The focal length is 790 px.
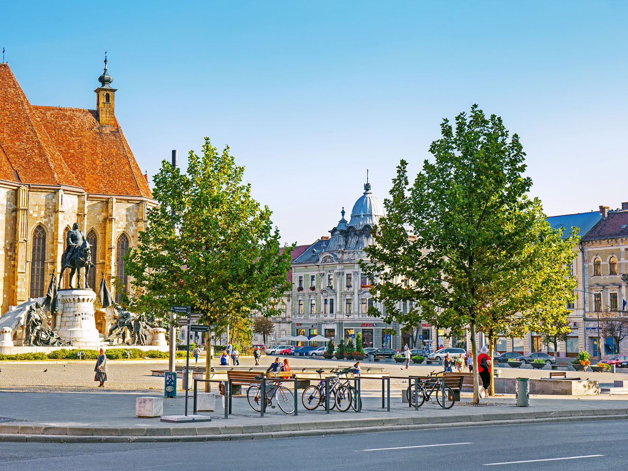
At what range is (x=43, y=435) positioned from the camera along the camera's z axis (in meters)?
14.4

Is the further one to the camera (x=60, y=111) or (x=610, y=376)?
(x=60, y=111)

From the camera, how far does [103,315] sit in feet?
197

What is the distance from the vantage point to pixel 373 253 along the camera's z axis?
78.7ft

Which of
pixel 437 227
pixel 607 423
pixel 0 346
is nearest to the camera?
pixel 607 423

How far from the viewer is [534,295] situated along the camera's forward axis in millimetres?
24386

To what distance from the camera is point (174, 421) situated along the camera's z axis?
16026 mm

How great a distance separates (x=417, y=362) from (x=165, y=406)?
4101 cm

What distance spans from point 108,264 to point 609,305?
4122cm

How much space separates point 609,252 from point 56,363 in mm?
46573

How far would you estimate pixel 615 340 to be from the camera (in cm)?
6367

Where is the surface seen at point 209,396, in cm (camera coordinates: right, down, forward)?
(-241, 370, 1805)

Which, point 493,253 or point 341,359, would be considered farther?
point 341,359

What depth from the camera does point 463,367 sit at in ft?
159

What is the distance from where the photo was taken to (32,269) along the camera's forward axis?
57111 millimetres

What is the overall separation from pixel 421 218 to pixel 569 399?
7.77 m

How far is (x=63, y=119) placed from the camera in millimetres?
66723

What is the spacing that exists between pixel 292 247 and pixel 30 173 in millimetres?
36574

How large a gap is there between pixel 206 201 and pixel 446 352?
134 ft

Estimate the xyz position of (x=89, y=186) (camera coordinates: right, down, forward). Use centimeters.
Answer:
(-1808, -393, 6304)

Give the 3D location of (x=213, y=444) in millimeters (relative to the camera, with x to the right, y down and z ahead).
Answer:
(-1767, 3692, 13867)

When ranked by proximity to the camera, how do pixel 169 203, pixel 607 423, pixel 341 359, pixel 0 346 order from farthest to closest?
pixel 341 359 > pixel 0 346 > pixel 169 203 > pixel 607 423

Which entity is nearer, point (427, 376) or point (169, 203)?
point (427, 376)
